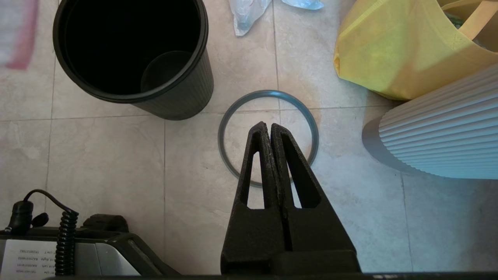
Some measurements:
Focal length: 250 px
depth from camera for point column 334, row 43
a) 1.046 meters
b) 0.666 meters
b
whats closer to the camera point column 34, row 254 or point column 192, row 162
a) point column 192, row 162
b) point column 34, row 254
b
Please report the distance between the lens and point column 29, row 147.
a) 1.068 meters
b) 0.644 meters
b
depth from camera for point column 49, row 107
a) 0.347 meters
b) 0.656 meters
b
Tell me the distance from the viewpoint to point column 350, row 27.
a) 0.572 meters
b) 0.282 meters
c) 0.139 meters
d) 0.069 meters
a
